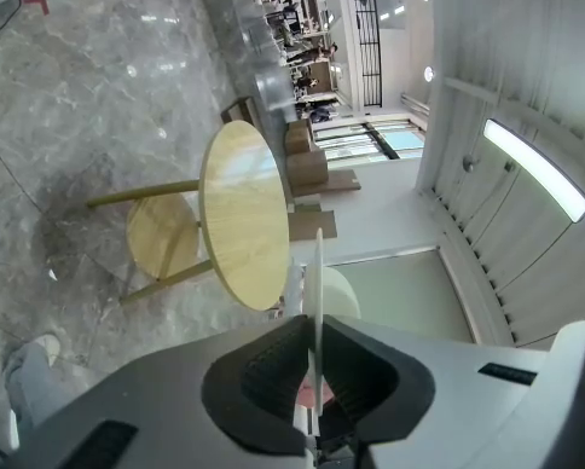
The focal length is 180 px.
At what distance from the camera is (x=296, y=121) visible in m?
3.510

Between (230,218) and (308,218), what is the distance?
8.906ft

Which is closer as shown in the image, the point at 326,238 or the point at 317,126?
the point at 326,238

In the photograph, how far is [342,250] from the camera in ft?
8.520

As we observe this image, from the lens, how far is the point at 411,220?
8.336ft

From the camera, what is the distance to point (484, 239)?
158.1 centimetres

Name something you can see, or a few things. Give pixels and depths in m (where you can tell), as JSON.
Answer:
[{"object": "table", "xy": [244, 215], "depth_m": 0.464}, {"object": "plate", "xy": [319, 270]}]

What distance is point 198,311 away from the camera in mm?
1117

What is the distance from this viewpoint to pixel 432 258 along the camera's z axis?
2247 mm

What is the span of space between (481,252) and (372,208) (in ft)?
5.817

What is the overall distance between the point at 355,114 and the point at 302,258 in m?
6.204

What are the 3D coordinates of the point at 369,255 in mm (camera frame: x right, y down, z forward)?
(1101, 314, 2486)

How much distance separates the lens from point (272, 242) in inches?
25.50

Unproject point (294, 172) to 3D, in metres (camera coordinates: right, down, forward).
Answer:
(0.019, -1.053, 3.000)

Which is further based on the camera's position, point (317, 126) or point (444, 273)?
point (317, 126)

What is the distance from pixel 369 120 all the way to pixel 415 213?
16.093 feet

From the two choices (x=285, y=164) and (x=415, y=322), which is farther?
(x=285, y=164)

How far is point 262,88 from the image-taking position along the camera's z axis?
6.840 feet
